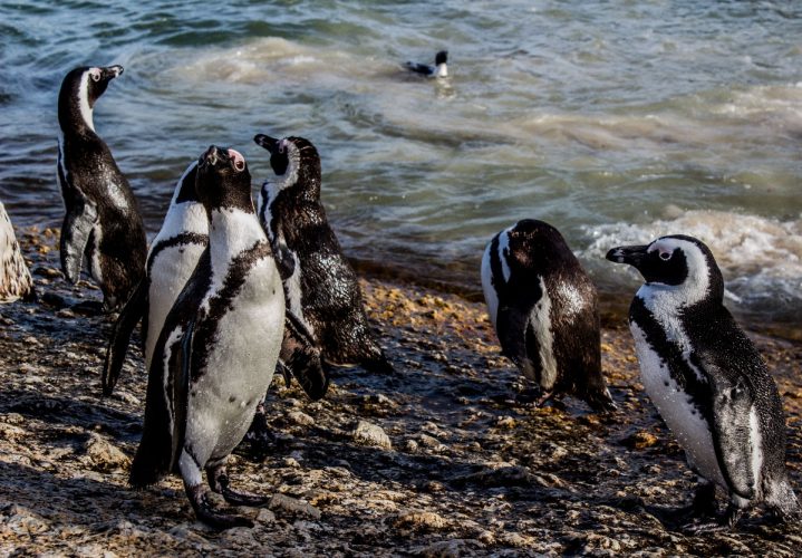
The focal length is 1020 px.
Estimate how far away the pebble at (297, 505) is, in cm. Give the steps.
Edge pixels: (269, 500), (321, 512)
True size: about 18.0 cm
Size in pixels = sqrt((321 - 269)^2 + (512 - 500)^2) = 53 px
Depth = focal length * true size / size in pixels = 1020 * 18.0 / 53 = 346.4 cm
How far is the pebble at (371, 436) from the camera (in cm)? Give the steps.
Edge pixels: (352, 430), (392, 445)
True size: about 18.1 cm
Size in pixels = sqrt((392 - 352)^2 + (445 - 430)^2) = 43 px
Depth = focal length * true size / size in pixels = 1020 * 18.1 / 43 = 429.3 cm
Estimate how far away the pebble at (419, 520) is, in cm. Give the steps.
Edge pixels: (392, 522), (447, 522)
True size: about 19.0 cm
Size in pixels = 447 - 392 = 55 px
Depth = focal length * true size / size in pixels = 1020 * 19.0 / 55 = 352.4 cm
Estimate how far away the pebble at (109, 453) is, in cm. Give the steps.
Edge pixels: (85, 440), (125, 468)
True size: about 17.8 cm
Size in pixels = sqrt((125 - 85)^2 + (468 - 440)^2) = 49 px
Depth = focal length * true size / size in pixels = 1020 * 17.8 / 49 = 370.5 cm
